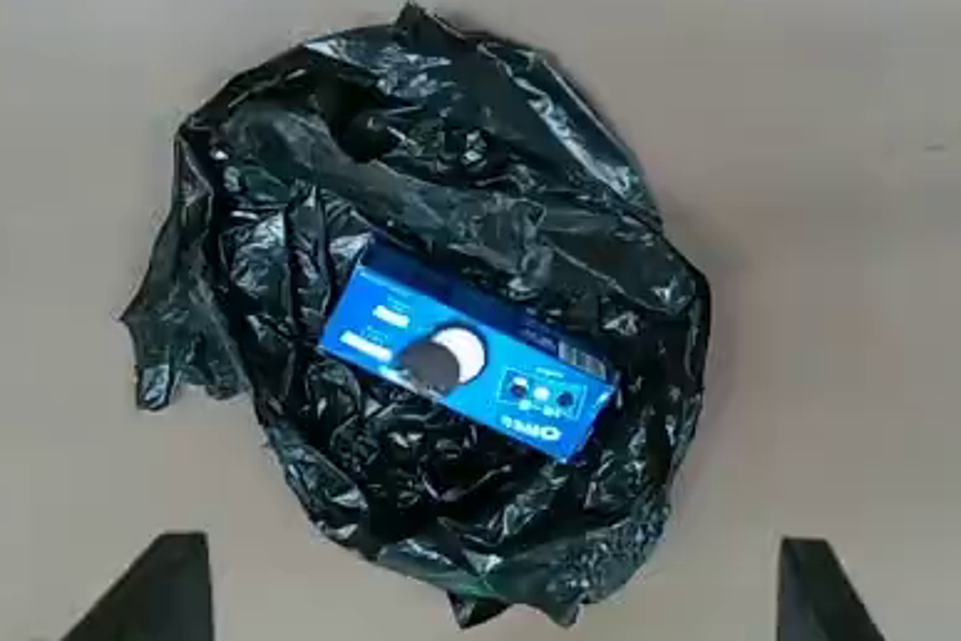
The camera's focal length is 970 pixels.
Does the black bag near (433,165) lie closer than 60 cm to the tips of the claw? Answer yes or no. yes
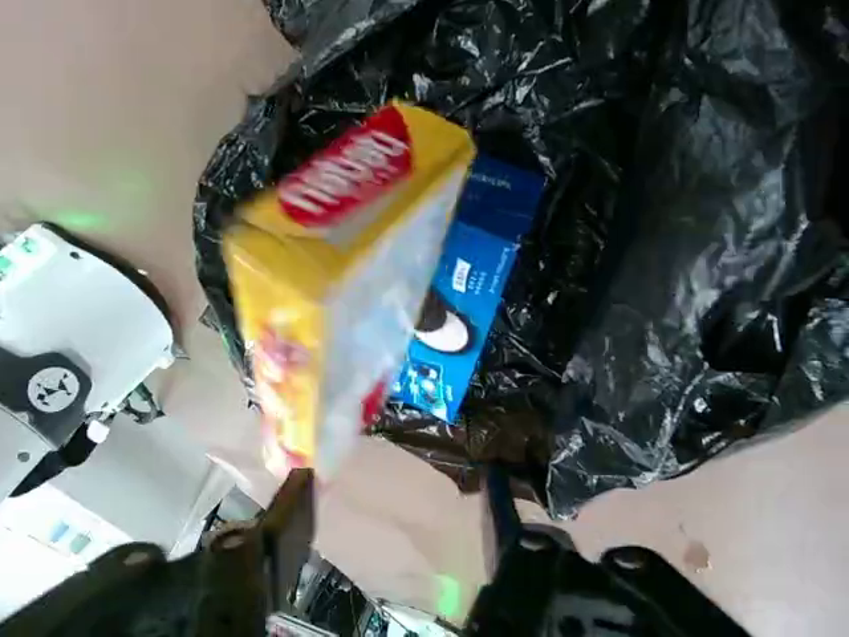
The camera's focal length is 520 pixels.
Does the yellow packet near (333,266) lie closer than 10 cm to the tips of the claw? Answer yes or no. yes
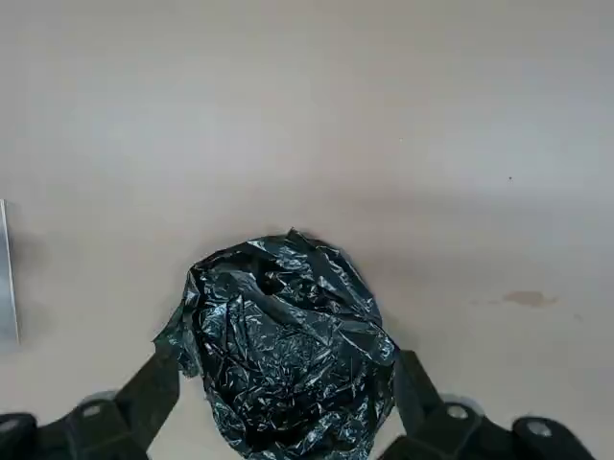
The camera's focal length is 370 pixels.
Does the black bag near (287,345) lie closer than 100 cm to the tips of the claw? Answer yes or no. yes
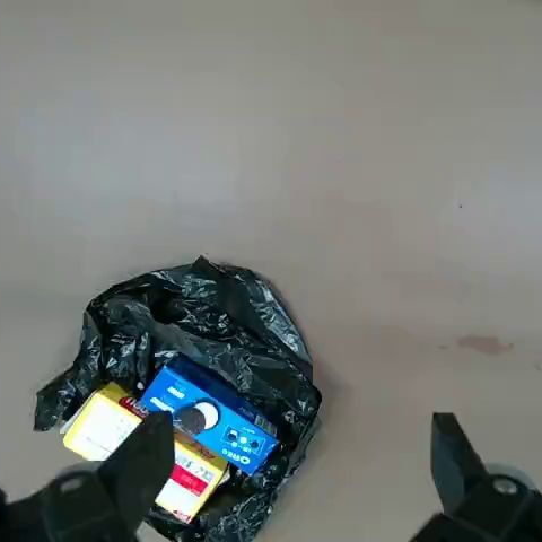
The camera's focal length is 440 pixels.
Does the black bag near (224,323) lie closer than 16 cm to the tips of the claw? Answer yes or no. no
